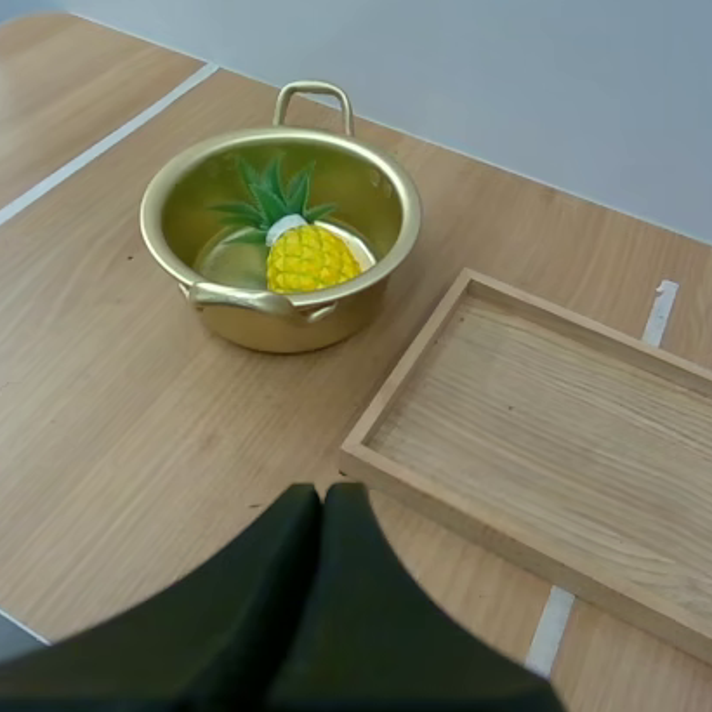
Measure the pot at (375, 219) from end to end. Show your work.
Physical size ~ 15.9 cm
Edges: (220, 136), (362, 325)
Size in the image = sqrt((362 - 220)**2 + (325 - 136)**2) = 236 px
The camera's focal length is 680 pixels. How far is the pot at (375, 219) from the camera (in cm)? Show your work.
Depth = focal length * physical size / size in the image = 680 * 15.9 / 236 = 45.8 cm
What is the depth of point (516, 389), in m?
0.404
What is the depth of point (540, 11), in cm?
45.8
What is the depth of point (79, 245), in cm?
46.5
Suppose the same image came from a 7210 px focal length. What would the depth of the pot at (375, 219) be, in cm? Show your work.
Depth = focal length * physical size / size in the image = 7210 * 15.9 / 236 = 485.8 cm
